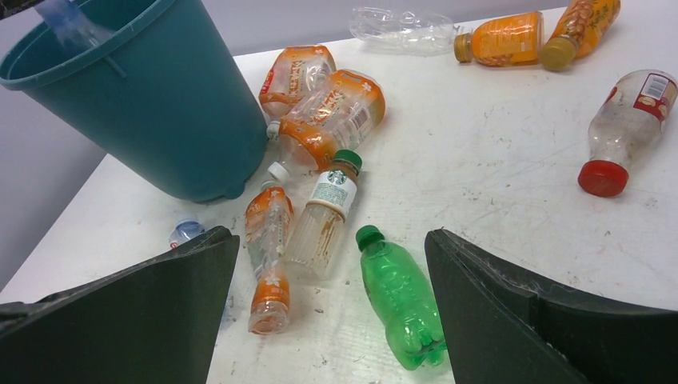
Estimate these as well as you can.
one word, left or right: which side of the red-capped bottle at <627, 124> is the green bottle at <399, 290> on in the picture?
left
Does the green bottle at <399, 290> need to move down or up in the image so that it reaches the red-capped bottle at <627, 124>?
up
